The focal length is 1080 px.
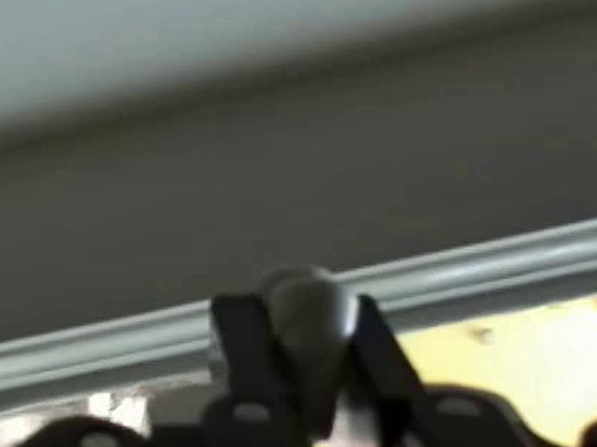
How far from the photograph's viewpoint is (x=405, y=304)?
250 mm

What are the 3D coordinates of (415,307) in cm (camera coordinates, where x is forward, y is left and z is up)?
(25.2, -2.6, -1.9)

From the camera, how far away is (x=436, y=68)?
0.811 feet

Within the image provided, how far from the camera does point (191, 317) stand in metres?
0.238

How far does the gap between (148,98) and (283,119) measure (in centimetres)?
3.1

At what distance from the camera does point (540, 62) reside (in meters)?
0.248

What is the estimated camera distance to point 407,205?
24.0cm

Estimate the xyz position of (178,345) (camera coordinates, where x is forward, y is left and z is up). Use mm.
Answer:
(243, 27, -28)

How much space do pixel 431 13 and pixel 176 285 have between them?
8.0 cm

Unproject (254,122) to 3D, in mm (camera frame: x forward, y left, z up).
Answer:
(245, 10, 23)

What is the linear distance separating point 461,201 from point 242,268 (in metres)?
0.049

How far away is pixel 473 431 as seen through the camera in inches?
5.12

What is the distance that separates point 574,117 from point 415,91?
0.109ft

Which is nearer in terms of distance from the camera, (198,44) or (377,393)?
(377,393)

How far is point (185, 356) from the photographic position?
247mm

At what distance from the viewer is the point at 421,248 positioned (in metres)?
0.237

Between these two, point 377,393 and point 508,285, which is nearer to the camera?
point 377,393

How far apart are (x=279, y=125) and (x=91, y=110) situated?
0.139 ft

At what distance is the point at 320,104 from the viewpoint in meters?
0.246

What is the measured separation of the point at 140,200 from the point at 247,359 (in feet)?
0.335
